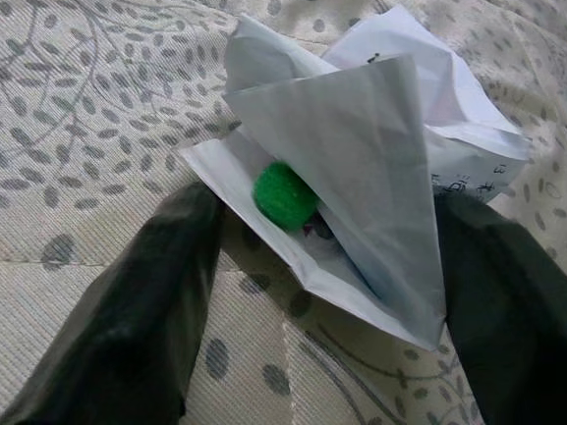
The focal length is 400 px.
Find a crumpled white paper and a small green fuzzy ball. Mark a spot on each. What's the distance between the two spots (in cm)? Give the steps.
Crumpled white paper: pixel (367, 149), depth: about 8.1 cm
Small green fuzzy ball: pixel (284, 193), depth: about 10.0 cm
Offset in the image plane: about 1.9 cm
Depth offset = 10.0 - 8.1 = 1.9 cm
Distance = sqrt(offset in the image plane^2 + depth offset^2) = sqrt(1.9^2 + 1.9^2) = 2.7 cm
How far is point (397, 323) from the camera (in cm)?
9.4
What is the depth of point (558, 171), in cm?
18.8
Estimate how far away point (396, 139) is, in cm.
7.7
